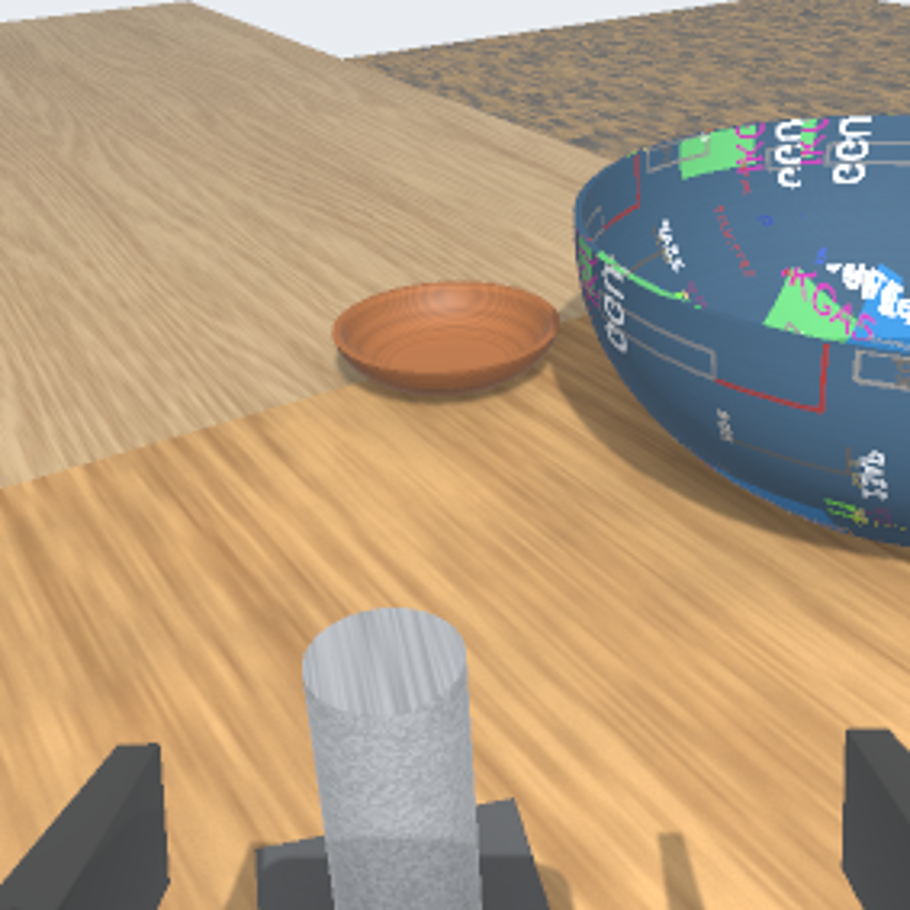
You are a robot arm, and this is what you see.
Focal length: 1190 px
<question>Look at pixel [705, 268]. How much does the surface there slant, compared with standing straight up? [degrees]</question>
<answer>34°</answer>
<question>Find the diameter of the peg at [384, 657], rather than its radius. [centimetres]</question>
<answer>2.7 centimetres</answer>
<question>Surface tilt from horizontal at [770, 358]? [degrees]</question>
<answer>88°</answer>
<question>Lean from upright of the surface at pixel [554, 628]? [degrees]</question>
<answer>90°</answer>
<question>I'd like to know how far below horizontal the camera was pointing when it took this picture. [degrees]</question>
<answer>30°</answer>
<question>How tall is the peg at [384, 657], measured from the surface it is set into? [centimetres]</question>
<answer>6.3 centimetres</answer>
